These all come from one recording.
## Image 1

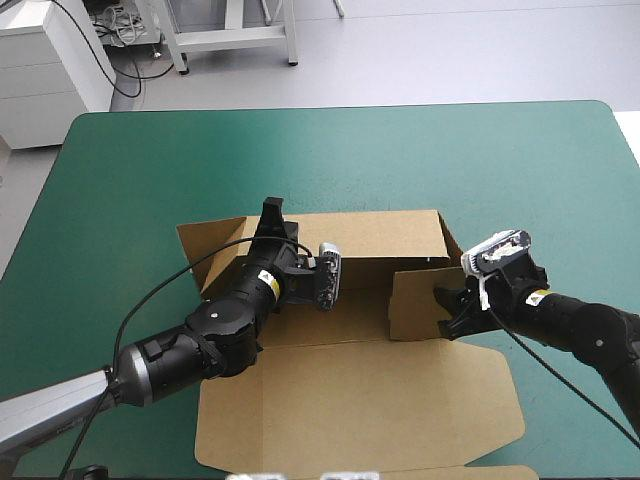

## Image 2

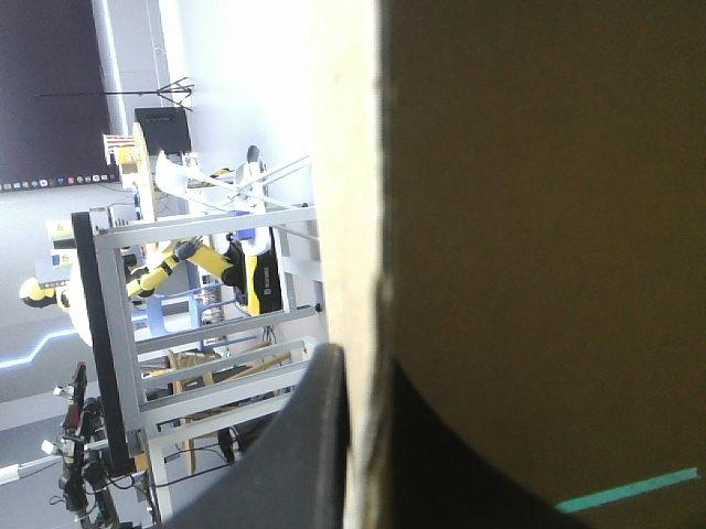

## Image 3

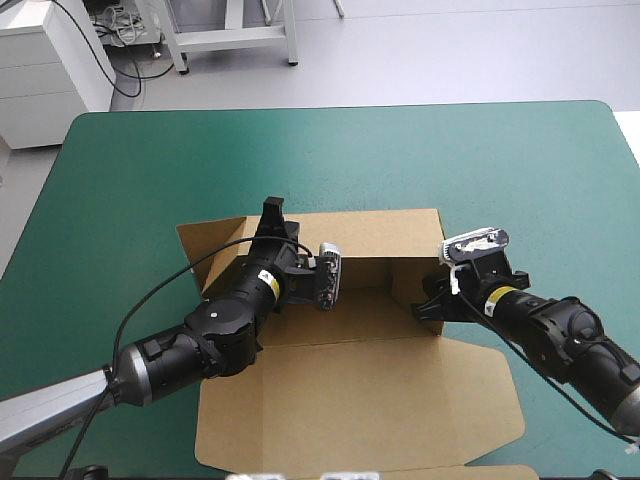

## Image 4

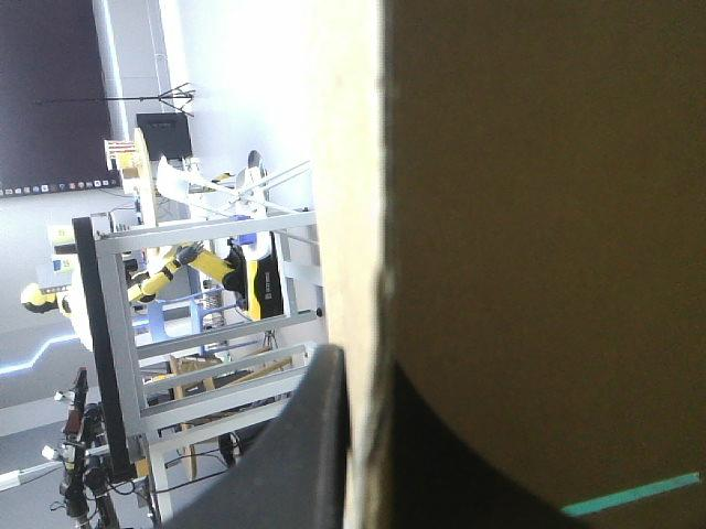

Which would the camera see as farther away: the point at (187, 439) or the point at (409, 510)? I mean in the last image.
I think the point at (187, 439).
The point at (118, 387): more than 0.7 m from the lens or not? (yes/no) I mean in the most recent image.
Yes
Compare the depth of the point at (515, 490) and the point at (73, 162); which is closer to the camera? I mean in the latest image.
The point at (515, 490) is closer.
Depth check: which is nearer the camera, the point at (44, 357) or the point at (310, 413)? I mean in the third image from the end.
The point at (310, 413) is the nearer one.
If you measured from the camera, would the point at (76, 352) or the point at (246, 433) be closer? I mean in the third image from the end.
That would be the point at (246, 433).
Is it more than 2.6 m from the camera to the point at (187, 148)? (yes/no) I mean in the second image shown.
Yes
